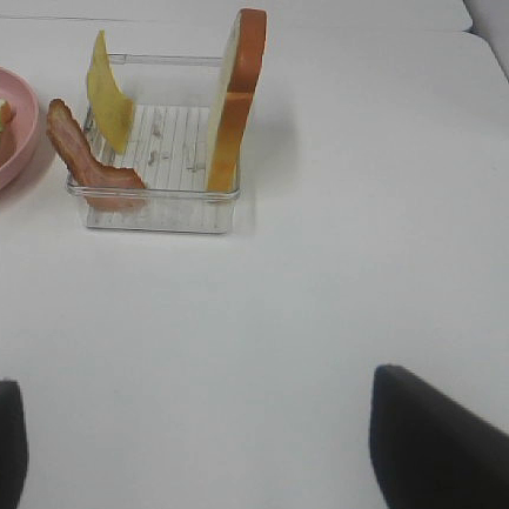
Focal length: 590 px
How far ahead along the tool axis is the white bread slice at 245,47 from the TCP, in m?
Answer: 0.333 meters more.
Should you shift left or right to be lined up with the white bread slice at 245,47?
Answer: Right.
